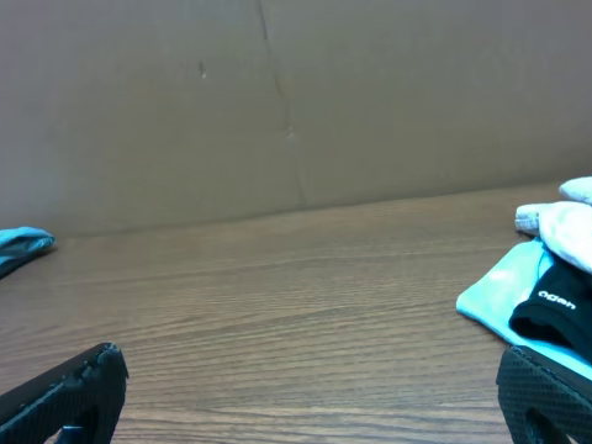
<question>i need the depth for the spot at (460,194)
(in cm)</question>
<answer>Approximately 59.4 centimetres.</answer>
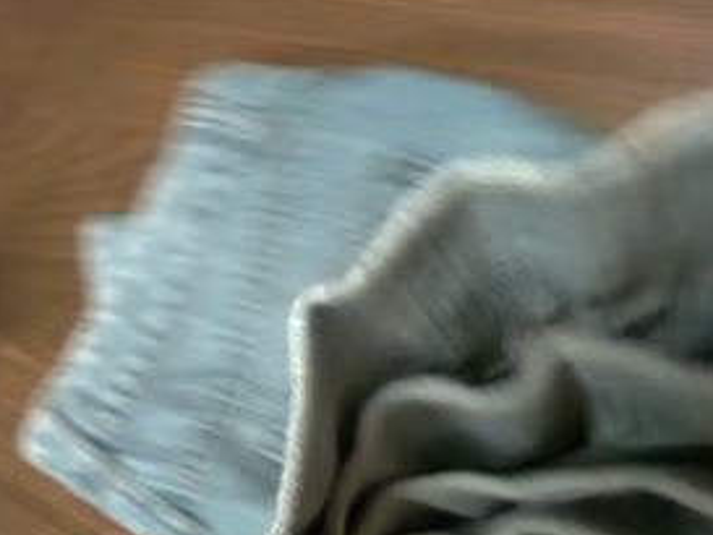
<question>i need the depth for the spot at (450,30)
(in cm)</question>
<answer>Approximately 35.1 centimetres.</answer>
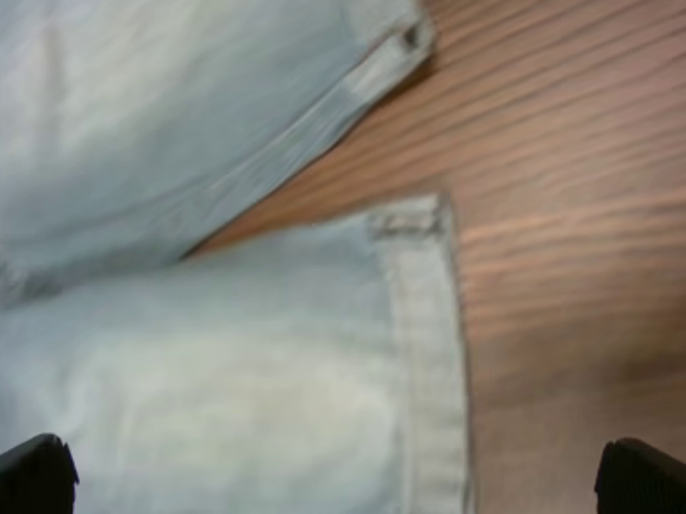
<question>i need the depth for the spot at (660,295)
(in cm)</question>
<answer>Approximately 24.6 centimetres.</answer>
